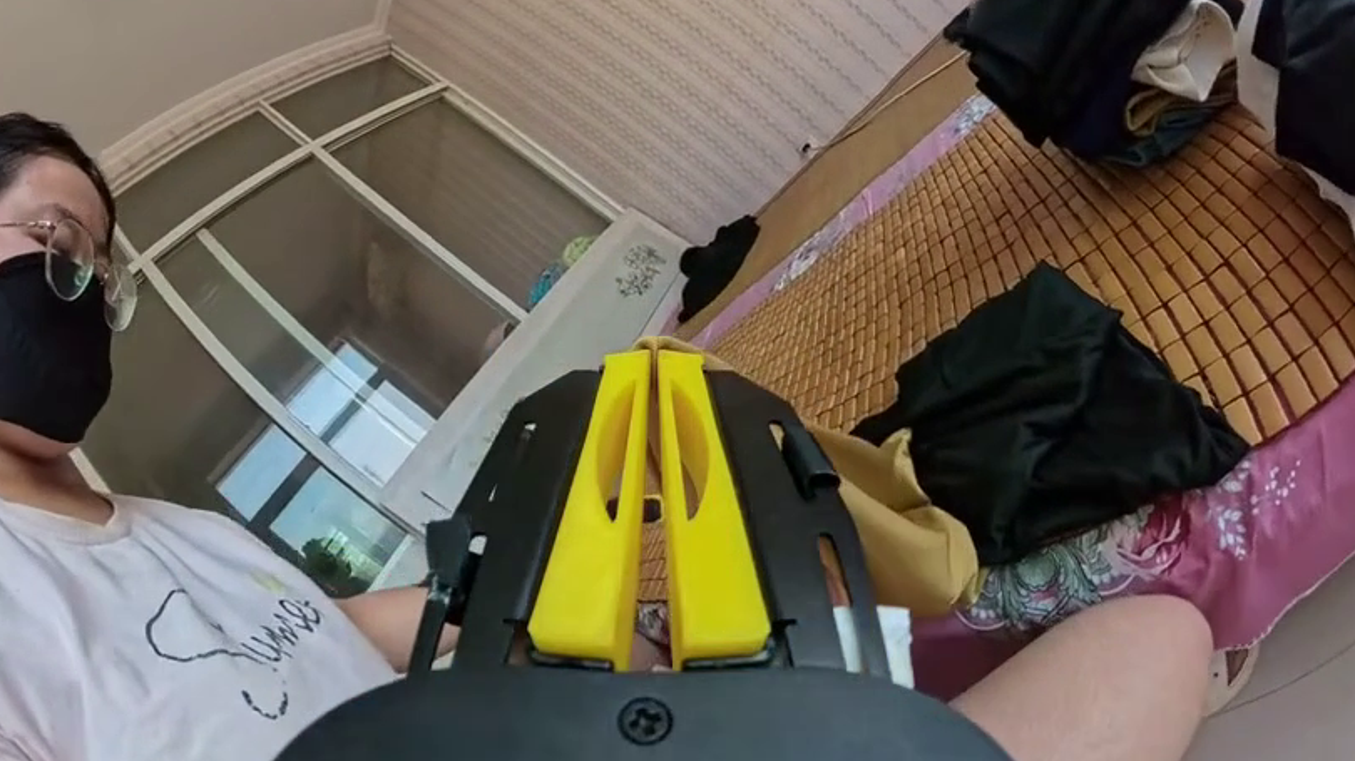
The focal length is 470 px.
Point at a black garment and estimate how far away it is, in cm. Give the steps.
Position in the image: (710, 266)
Edge pixels: (684, 290), (755, 219)
Apparent size = √((755 - 684)² + (290 - 219)²) = 100 px
Real size ≈ 40.6 cm
Depth = focal length × real size / apparent size = 470 × 40.6 / 100 = 190.8 cm
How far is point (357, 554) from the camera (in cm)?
122.4
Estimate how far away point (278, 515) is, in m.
1.17
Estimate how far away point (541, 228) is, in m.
2.21
